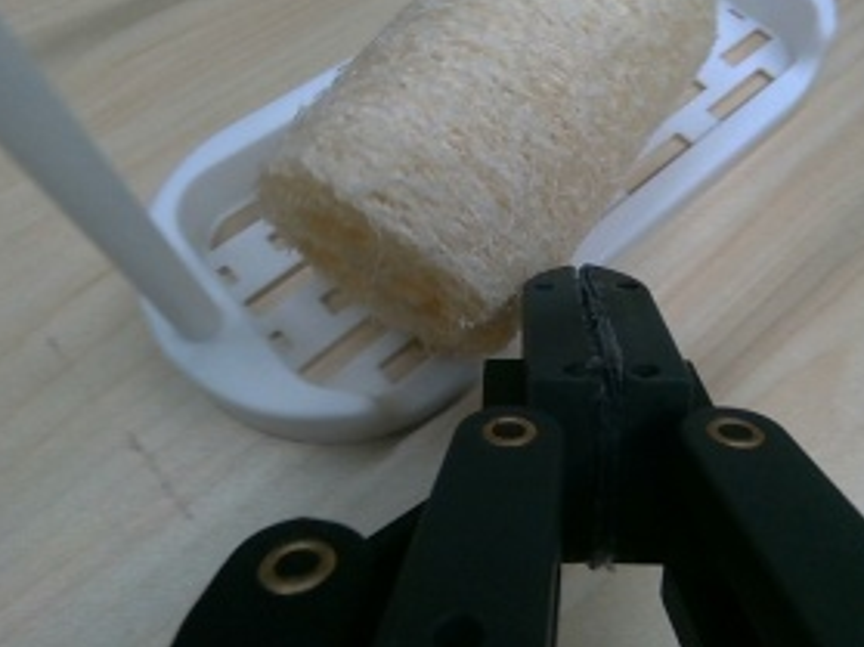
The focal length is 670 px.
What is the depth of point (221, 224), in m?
0.13
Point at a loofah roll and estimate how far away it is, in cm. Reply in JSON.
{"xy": [441, 181], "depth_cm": 9.5}
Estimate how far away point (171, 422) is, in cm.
11.9
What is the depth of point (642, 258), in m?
0.14
